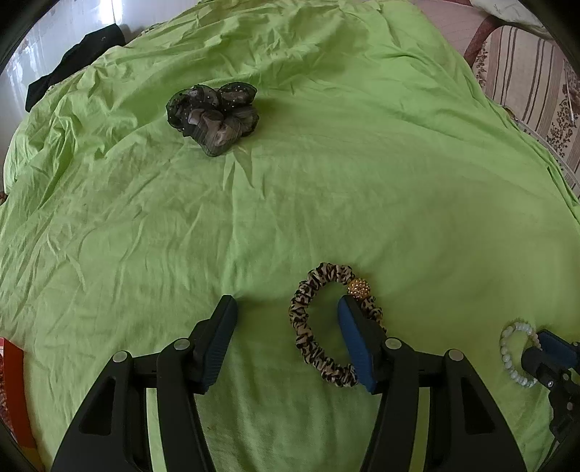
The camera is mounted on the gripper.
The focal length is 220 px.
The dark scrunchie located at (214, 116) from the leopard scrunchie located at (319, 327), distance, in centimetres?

19.3 centimetres

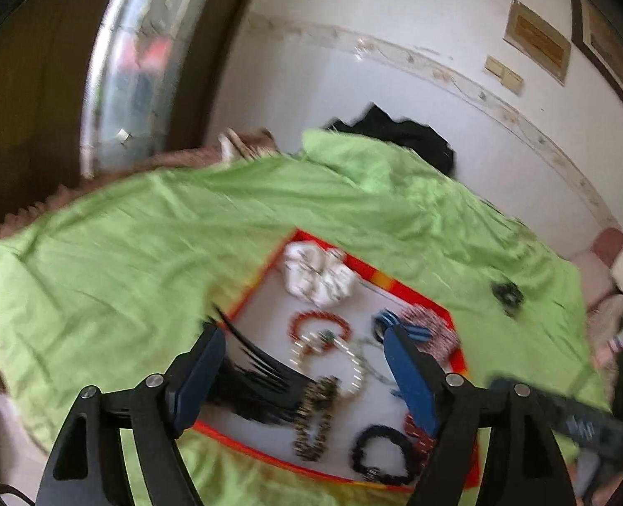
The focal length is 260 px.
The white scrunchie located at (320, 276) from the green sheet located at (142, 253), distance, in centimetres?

19.9 centimetres

